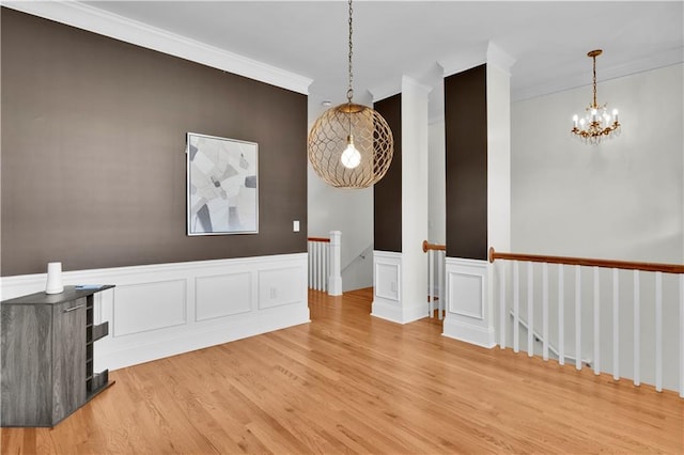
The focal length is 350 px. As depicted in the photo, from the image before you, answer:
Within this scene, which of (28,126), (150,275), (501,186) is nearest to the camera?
(28,126)

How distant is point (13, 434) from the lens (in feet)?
6.72

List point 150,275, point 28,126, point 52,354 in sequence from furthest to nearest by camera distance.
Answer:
1. point 150,275
2. point 28,126
3. point 52,354

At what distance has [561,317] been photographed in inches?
121

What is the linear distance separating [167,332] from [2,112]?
2066 mm

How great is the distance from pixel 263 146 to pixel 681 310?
12.5 ft

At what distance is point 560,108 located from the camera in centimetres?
453

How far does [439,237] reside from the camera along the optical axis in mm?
5898

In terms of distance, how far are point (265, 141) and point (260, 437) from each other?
9.51 feet

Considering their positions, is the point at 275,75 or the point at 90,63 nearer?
the point at 90,63

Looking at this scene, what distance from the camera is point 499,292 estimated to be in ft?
11.8

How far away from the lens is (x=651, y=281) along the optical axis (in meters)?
3.82

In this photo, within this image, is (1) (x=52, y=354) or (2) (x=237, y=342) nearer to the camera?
(1) (x=52, y=354)

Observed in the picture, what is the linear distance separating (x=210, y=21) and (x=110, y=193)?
167cm

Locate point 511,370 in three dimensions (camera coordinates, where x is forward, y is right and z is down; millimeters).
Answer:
(2926, 1401, 1180)

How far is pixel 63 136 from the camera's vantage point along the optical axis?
271cm

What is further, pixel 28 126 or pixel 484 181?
pixel 484 181

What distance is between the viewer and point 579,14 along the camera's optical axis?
2922 mm

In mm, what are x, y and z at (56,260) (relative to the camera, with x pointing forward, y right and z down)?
(2682, -2167, 247)

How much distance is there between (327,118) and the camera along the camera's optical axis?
229 centimetres

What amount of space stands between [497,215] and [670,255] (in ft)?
6.24

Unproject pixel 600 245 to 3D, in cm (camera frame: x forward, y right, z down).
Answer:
(420, 306, 21)

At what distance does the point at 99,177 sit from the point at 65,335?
127 cm
